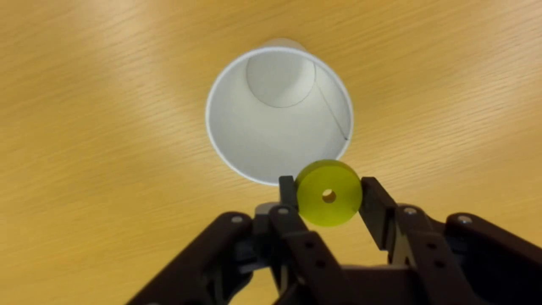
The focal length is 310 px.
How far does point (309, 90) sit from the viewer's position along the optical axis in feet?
0.918

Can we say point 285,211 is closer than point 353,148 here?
Yes

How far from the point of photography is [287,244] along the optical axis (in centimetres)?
9.8

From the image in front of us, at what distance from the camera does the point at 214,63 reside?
10.87 inches

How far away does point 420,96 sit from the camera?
28.4 cm

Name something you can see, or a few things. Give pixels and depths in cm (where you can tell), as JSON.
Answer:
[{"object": "yellow ring", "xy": [338, 207]}, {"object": "white cup", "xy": [271, 140], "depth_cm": 24.3}]

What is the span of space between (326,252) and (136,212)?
33.6 centimetres

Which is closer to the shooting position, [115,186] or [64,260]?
[115,186]

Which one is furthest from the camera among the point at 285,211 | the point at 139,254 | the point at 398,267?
the point at 139,254

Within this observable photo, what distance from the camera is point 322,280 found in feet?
0.266

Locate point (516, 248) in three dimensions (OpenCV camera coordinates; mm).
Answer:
(80, 31, 101)

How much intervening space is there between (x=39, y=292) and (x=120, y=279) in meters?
0.140

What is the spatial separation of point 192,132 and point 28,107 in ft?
0.534

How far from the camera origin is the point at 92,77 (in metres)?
0.288

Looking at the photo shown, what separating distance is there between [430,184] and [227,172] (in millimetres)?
219

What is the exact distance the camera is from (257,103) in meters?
0.277

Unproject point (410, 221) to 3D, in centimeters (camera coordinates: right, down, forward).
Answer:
(5.3, 2.6, 11.8)

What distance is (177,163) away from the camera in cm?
33.4
